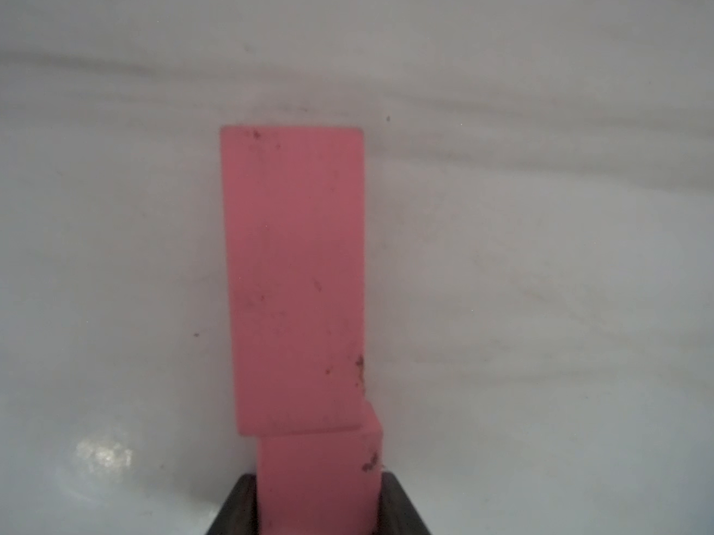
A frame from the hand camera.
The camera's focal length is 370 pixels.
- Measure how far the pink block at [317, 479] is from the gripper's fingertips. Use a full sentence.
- The pink block at [317, 479] is located 20 mm from the end effector's fingertips.
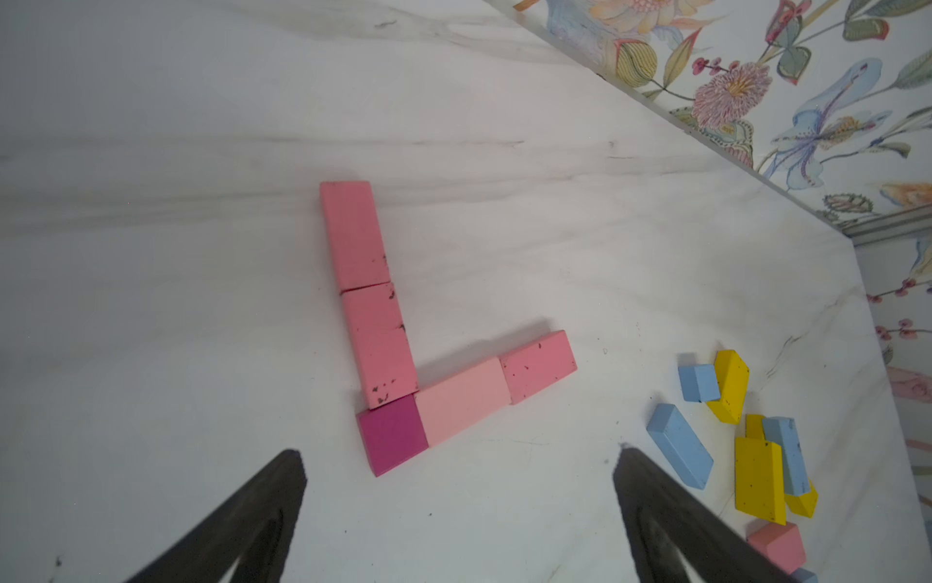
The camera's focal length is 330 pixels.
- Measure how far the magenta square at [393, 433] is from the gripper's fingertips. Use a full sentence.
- The magenta square at [393, 433] is located 88 mm from the end effector's fingertips.
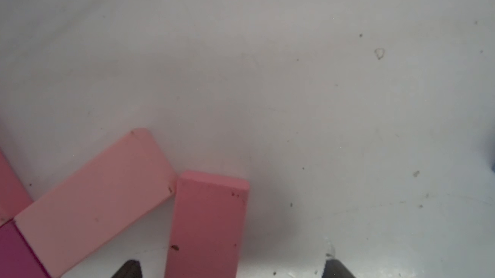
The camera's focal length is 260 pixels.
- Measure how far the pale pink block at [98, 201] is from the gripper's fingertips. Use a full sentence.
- The pale pink block at [98, 201] is located 59 mm from the end effector's fingertips.
